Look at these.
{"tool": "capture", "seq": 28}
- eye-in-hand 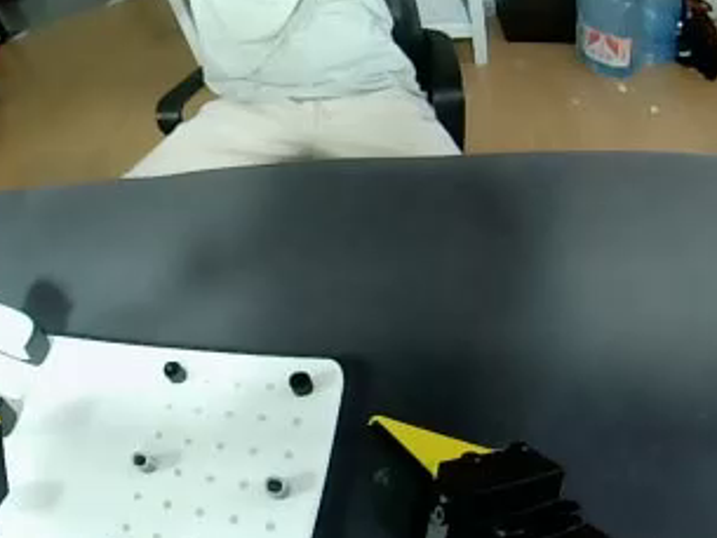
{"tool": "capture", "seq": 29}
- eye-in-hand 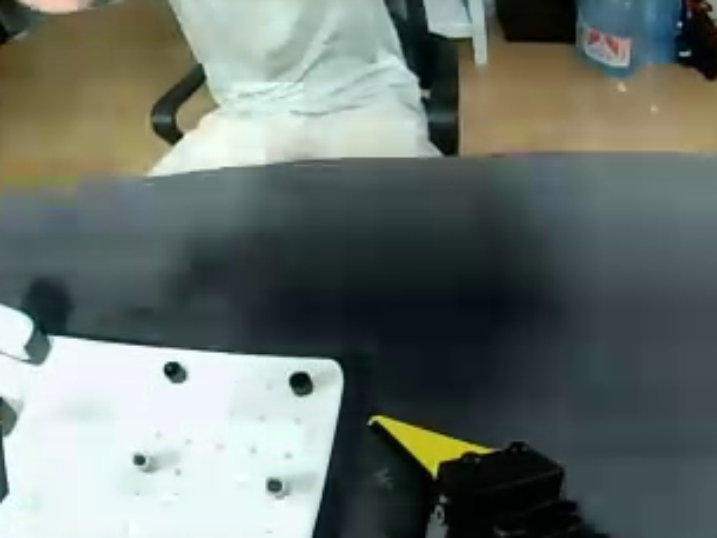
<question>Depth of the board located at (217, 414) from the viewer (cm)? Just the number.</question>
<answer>27.2</answer>
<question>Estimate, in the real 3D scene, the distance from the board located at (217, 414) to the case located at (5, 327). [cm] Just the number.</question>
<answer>17.8</answer>
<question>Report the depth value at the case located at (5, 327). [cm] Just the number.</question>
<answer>29.3</answer>
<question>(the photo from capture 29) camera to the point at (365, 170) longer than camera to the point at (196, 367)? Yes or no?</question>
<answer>yes</answer>
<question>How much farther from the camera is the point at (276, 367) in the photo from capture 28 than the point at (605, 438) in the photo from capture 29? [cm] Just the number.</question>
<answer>4.6</answer>
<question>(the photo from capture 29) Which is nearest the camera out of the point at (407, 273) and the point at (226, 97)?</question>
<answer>point at (407, 273)</answer>
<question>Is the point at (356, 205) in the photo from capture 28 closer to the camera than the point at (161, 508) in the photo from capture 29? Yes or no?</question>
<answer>no</answer>
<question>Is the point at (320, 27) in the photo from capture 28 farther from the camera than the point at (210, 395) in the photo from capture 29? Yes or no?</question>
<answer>yes</answer>
